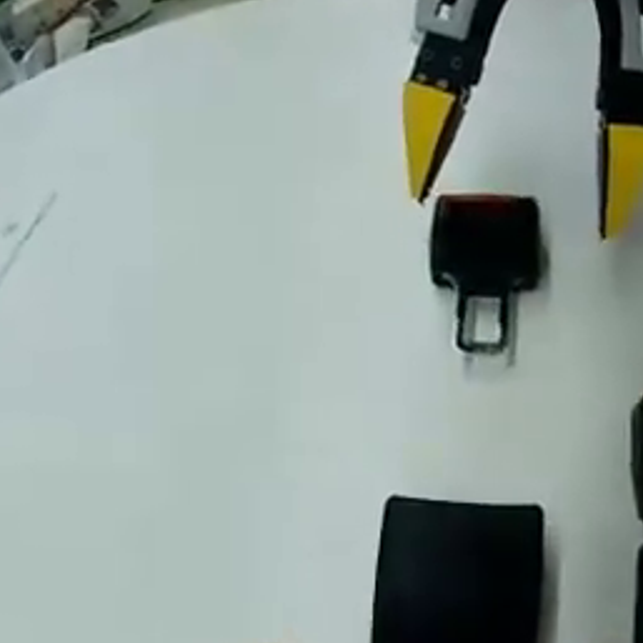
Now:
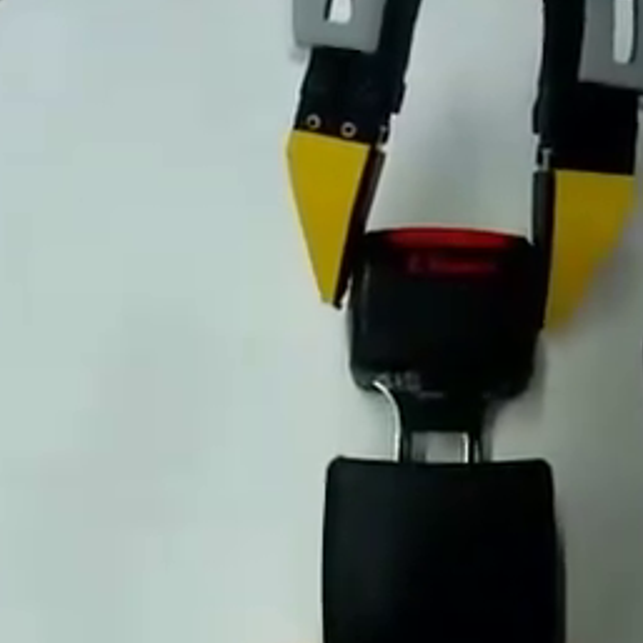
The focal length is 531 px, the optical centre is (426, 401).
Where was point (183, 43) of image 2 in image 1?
[261, 133]
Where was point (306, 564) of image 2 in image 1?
[359, 576]
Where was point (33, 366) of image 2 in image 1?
[138, 410]
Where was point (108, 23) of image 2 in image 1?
[189, 102]
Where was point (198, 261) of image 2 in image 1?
[281, 337]
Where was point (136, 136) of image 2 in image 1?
[223, 220]
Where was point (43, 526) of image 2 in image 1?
[142, 538]
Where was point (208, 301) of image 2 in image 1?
[290, 370]
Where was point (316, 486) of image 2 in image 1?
[370, 519]
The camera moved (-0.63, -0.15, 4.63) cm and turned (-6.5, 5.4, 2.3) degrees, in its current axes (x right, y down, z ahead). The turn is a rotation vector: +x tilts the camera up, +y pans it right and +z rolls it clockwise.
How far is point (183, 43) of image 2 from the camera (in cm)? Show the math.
In image 1: (261, 133)
Lens distortion: too large to triangulate
Depth by eye ≈ 23.6 cm
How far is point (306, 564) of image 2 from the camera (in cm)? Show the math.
In image 1: (359, 576)
Lens distortion: too large to triangulate
Depth by eye ≈ 13.6 cm
